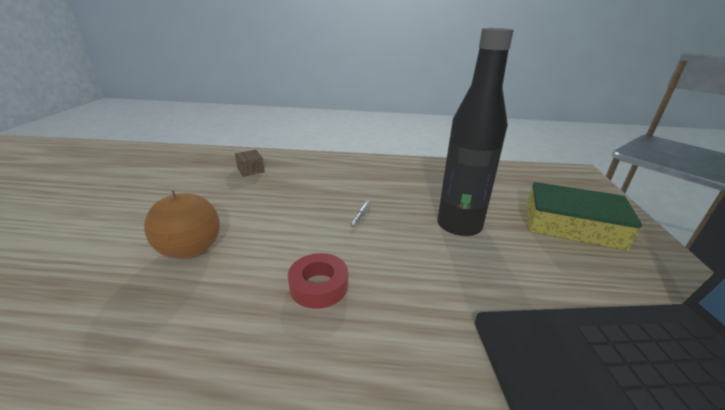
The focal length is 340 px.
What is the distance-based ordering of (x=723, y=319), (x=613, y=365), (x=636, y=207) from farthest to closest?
(x=636, y=207), (x=723, y=319), (x=613, y=365)

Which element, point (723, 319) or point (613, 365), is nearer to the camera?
point (613, 365)

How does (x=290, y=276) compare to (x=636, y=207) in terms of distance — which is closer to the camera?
(x=290, y=276)

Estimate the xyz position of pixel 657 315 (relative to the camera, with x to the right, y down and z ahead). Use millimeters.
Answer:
(269, 101, 314)

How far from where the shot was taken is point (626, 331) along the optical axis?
0.975 ft

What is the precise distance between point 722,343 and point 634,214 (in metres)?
0.161

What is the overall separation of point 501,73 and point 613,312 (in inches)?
9.89

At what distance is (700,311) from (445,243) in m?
0.238

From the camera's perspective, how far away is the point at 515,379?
260 millimetres

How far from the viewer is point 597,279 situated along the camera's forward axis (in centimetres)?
37.0

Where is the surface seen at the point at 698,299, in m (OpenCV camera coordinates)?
(0.309, 0.087, 0.318)

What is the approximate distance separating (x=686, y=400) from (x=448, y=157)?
28.5cm

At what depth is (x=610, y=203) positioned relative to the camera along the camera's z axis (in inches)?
16.96

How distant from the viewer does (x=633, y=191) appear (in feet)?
7.256

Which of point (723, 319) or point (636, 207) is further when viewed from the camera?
point (636, 207)

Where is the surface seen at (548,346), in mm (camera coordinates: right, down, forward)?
(154, 117, 285)

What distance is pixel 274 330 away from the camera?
30.9 cm

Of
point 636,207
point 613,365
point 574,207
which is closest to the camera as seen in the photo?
point 613,365

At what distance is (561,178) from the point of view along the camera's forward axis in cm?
57.8

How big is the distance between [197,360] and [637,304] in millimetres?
413

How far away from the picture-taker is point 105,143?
683 mm

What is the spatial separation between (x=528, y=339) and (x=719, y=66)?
1.989 meters

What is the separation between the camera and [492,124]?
0.361 metres
